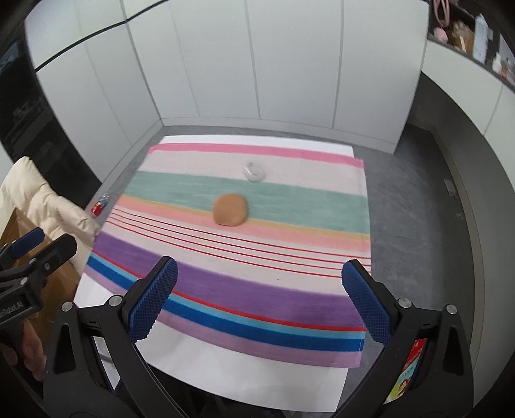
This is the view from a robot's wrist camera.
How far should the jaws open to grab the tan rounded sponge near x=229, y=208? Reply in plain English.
Best guess: 6.3cm.
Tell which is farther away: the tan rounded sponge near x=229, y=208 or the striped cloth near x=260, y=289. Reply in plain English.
The tan rounded sponge sits farther back.
